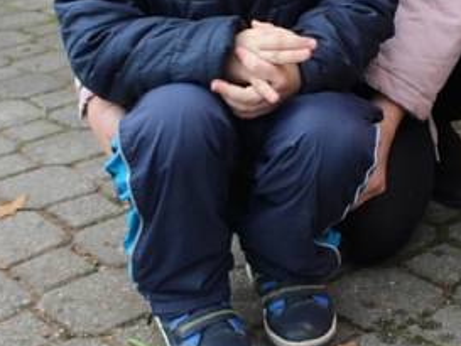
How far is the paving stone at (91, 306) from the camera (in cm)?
243.6
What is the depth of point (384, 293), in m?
2.46
